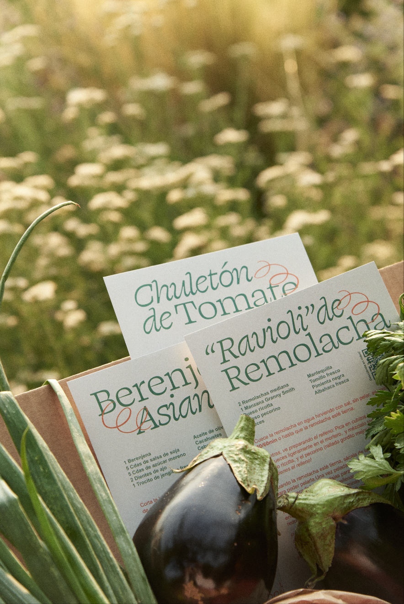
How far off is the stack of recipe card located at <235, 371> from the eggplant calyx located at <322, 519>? roughly 10.9 cm
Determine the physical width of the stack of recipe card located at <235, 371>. roughly 22.7 cm
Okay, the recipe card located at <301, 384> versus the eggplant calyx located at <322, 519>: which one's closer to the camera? the eggplant calyx
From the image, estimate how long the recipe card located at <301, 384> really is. roughly 20.6 cm
